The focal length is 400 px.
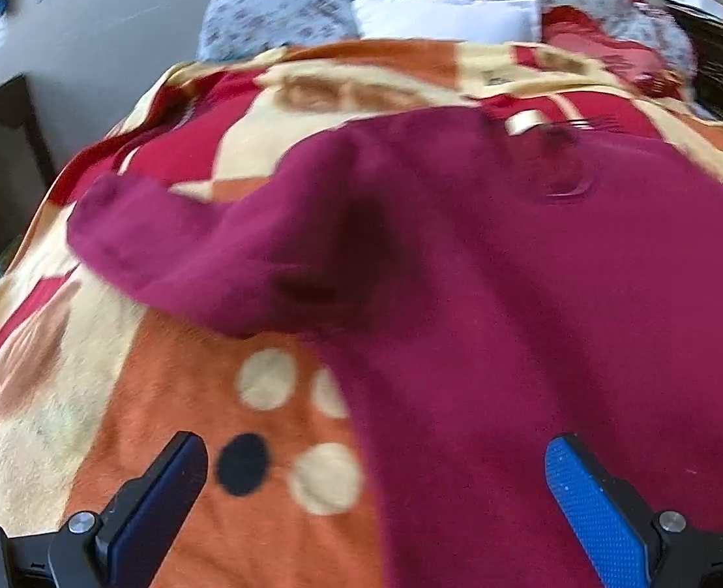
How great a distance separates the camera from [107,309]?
223 mm

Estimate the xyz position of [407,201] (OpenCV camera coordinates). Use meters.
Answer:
(0.028, -0.058, 0.245)

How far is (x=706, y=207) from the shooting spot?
0.724 ft

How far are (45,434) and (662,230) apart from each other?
41.0 cm

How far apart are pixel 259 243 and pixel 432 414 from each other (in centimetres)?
10.9

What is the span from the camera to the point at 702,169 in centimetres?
24.5

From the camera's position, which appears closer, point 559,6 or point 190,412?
point 190,412

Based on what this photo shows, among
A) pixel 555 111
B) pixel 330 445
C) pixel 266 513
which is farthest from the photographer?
pixel 555 111

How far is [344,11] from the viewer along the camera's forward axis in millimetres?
753

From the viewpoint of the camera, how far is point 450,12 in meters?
0.682

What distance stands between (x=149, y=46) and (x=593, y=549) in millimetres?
1515

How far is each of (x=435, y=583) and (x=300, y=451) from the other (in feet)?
0.279

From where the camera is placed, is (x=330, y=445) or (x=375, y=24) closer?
(x=330, y=445)

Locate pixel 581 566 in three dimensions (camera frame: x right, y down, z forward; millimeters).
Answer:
(87, 106, 113)

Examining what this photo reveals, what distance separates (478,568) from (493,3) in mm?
975

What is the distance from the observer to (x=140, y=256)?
24.8cm

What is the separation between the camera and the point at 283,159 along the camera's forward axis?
0.214m

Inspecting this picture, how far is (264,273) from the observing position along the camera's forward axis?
168 millimetres

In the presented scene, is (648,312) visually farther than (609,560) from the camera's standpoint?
Yes

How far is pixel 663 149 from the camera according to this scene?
0.265 metres

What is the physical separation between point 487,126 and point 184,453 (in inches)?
11.96

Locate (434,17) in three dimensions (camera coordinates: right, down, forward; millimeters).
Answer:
(145, -581, 687)

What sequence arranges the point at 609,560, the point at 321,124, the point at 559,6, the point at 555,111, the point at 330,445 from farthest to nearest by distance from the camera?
1. the point at 559,6
2. the point at 555,111
3. the point at 321,124
4. the point at 330,445
5. the point at 609,560
